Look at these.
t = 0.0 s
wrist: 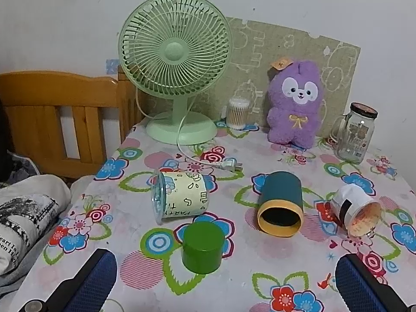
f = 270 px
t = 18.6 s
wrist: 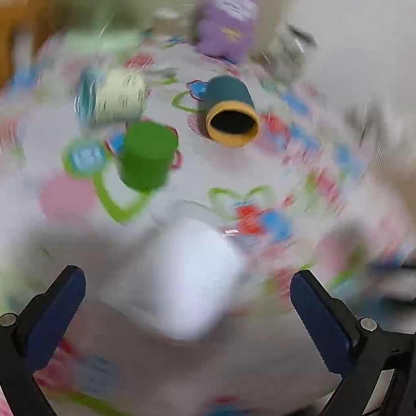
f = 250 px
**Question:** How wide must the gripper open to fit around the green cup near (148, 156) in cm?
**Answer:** 5 cm

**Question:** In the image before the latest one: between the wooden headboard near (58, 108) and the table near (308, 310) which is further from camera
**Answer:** the wooden headboard

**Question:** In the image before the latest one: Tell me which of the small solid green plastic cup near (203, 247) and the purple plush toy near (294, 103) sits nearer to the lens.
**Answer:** the small solid green plastic cup

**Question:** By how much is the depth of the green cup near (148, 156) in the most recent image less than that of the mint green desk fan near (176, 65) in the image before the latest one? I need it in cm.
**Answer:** 25 cm

